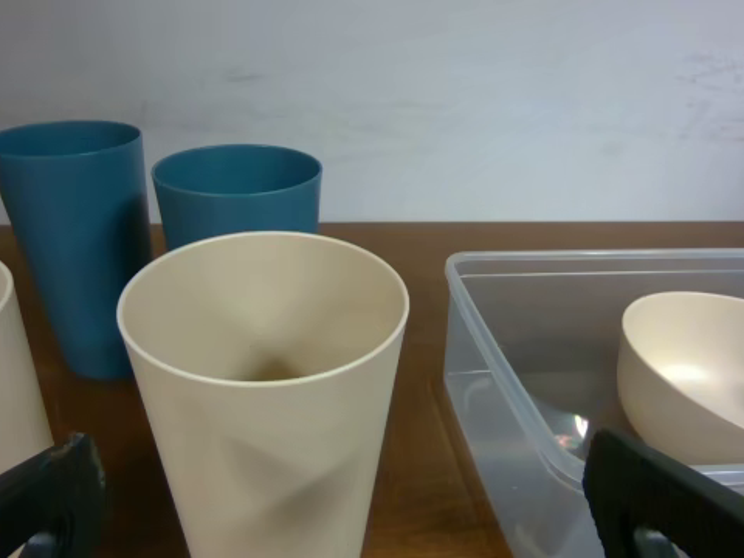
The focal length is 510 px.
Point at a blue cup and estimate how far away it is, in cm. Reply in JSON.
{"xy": [67, 168], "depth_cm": 27.9}
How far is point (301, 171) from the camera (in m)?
0.30
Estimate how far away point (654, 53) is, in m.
0.59
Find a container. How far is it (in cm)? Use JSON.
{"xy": [540, 303], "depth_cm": 35.9}
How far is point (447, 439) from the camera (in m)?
0.34
